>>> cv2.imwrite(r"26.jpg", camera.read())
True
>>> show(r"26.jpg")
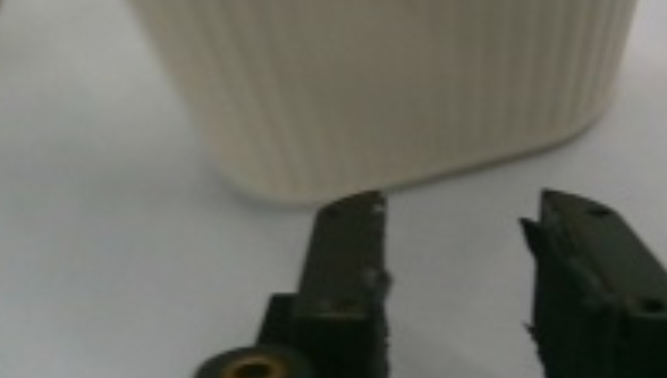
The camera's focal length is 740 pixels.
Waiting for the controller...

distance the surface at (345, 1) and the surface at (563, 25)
about 0.04 metres
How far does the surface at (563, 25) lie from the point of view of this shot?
about 0.13 metres
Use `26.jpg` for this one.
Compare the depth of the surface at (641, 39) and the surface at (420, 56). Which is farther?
the surface at (641, 39)
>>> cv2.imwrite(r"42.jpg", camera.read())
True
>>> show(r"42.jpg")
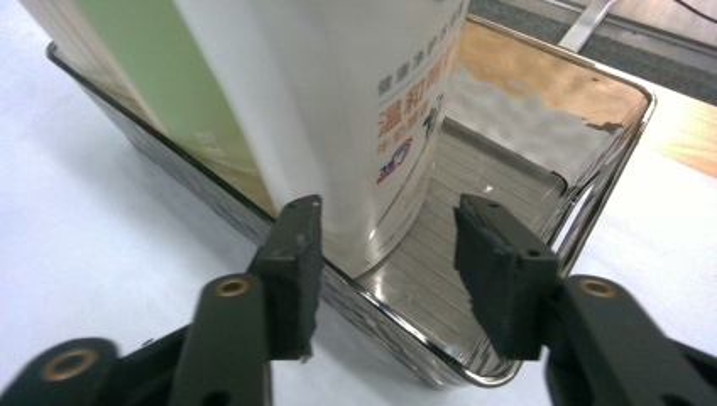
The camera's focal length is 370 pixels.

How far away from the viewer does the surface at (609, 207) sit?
about 0.22 metres
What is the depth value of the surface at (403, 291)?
about 0.20 metres
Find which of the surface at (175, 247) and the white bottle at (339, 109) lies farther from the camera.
the surface at (175, 247)
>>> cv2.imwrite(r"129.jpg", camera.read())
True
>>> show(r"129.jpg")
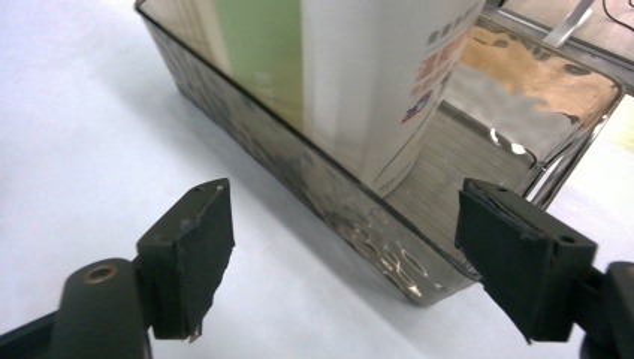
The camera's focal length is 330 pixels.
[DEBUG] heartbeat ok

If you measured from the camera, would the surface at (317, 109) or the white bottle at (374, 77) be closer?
the white bottle at (374, 77)
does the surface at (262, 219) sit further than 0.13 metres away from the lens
yes
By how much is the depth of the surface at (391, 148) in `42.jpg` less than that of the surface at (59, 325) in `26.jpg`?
0.06 metres
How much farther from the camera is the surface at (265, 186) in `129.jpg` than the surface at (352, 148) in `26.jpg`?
0.08 metres
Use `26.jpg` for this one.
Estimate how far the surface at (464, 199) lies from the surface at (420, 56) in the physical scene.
about 0.04 metres
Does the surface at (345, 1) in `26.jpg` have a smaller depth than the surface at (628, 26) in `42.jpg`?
yes
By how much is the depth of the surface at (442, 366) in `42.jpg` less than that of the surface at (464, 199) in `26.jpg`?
0.04 metres
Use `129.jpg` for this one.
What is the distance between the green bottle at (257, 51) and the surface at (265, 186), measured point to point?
about 0.10 metres
